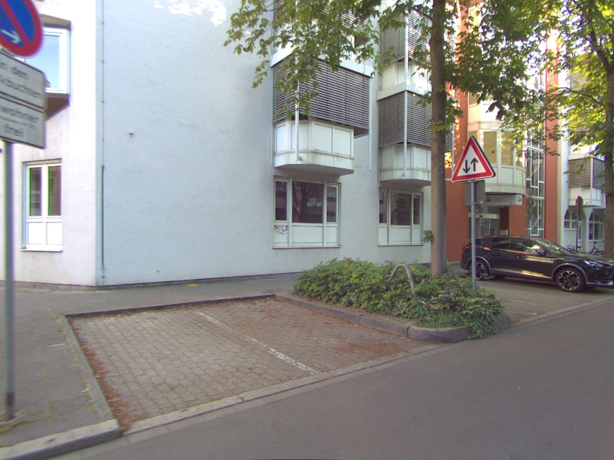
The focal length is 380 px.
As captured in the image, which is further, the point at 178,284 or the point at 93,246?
the point at 178,284

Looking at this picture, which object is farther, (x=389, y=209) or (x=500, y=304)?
(x=389, y=209)

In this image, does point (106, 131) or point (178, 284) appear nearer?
point (106, 131)

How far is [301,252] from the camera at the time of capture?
39.7ft

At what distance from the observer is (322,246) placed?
41.5 feet

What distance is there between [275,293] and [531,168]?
852 inches

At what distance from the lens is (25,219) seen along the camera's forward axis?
924 centimetres

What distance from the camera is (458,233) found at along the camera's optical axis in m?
18.2

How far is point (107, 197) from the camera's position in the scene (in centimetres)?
862

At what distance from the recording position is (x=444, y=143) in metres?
6.95

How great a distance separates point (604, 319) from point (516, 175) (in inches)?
530

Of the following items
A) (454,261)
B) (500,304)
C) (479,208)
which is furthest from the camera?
(479,208)

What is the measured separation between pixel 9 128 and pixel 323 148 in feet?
29.3

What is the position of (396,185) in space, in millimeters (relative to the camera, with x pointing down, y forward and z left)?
(-1690, 15045, -3531)

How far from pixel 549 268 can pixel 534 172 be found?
14.7 metres

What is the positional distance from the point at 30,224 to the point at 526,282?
554 inches

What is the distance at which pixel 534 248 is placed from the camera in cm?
1163

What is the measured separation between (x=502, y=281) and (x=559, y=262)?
163cm

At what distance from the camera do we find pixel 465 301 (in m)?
6.17

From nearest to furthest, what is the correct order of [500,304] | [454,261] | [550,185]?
[500,304]
[454,261]
[550,185]

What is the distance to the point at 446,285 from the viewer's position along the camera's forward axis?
21.4ft

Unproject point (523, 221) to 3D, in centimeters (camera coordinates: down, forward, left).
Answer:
(-49, 2384, -1347)

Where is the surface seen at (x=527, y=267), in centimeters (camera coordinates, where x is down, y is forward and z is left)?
(112, 1186, -682)
